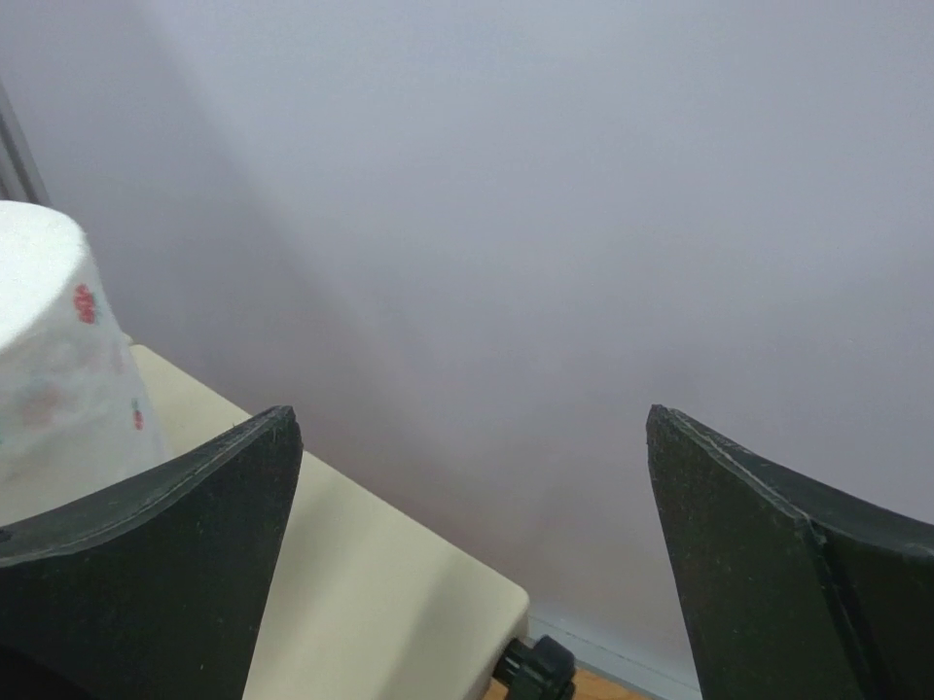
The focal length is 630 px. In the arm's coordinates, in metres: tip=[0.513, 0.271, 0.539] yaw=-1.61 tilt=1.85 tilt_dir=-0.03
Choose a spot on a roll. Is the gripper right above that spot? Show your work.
Roll: at (8, 421)
Where the gripper would land: (465, 620)
Gap right in the picture ≈ -0.095 m
Gap up in the picture ≈ -0.018 m (measured in the arm's xy plane; from this camera angle, the point appears above the landing spot)
Picture right, in the arm's axes = (cos(yaw), sin(yaw)) = (cos(-1.61), sin(-1.61)) = (-0.039, -0.999)
Picture up, in the arm's axes = (-sin(yaw), cos(yaw)) = (0.999, -0.039)
Move = gap right × picture right + gap up × picture up = -0.095 × (-0.039, -0.999) + (-0.018) × (0.999, -0.039) = (-0.014, 0.096) m
Goal = tip + move = (0.513, 0.271) + (-0.014, 0.096) = (0.499, 0.367) m
Length of the move = √((-0.014)² + 0.096²) = 0.097 m
Lined up (within 0.02 m)? 0.097 ≥ 0.02, so no
